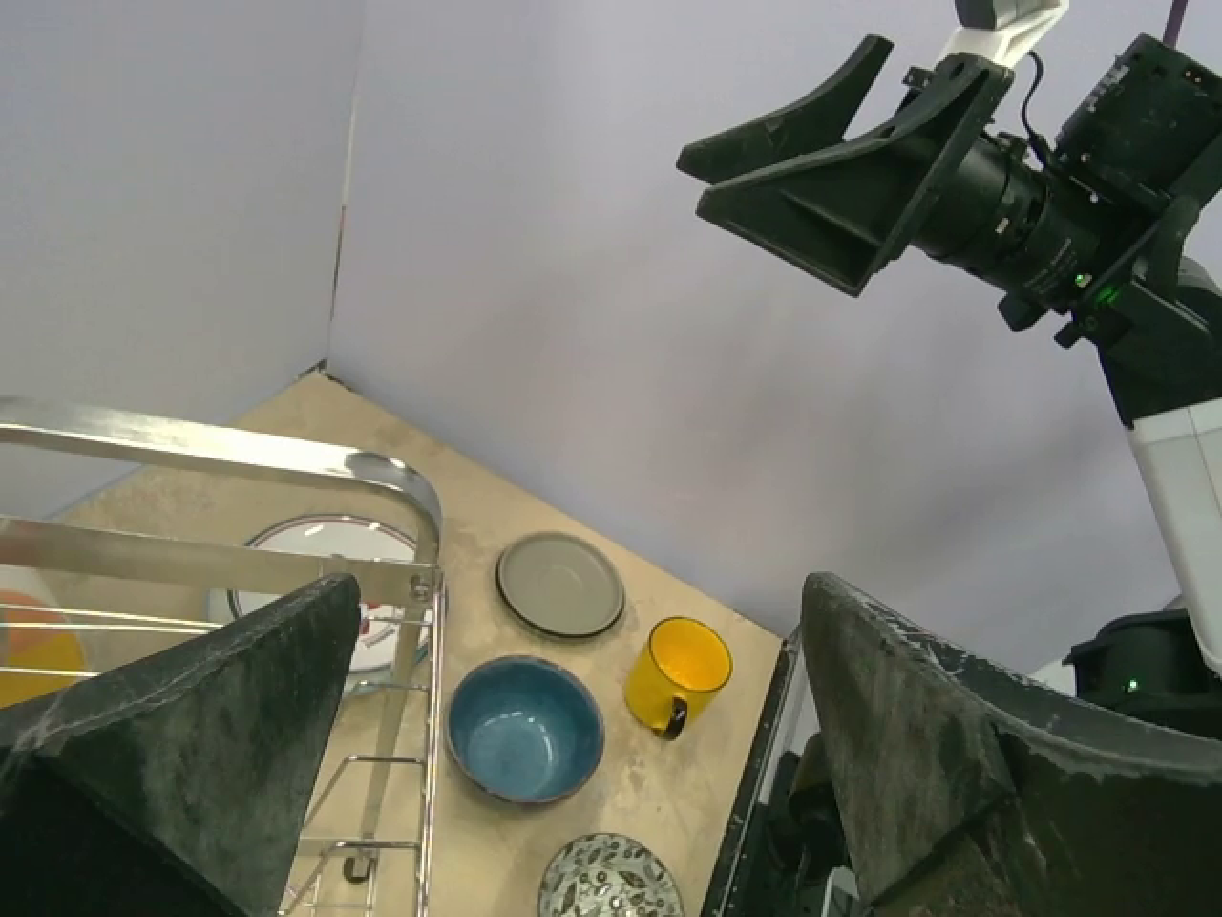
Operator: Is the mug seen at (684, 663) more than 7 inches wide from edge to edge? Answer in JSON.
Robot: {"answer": false}
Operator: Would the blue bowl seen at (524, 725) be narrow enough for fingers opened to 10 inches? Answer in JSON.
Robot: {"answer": true}
